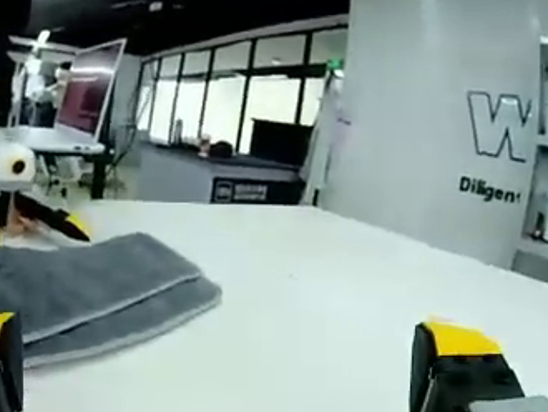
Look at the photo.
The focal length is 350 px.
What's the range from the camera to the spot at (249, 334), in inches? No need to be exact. approximately 14 in
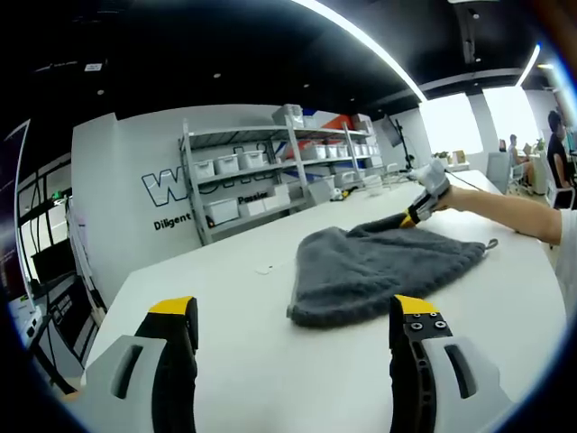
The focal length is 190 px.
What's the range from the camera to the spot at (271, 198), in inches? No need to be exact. approximately 100 in
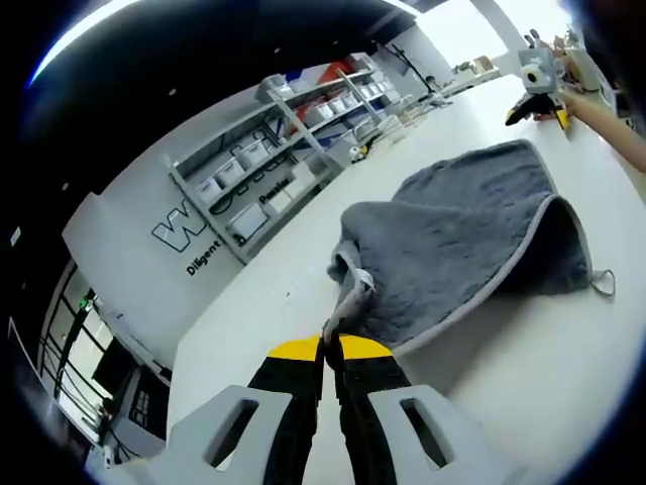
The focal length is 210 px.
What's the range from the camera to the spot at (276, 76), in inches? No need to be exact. approximately 87 in
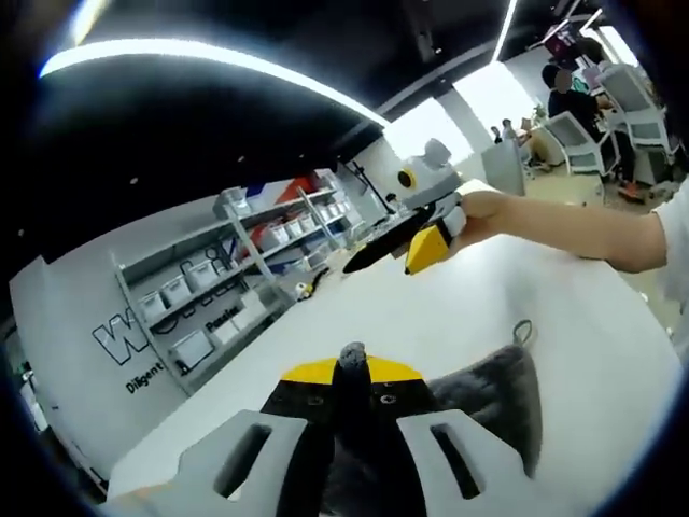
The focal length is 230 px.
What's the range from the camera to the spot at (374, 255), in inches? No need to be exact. approximately 12 in
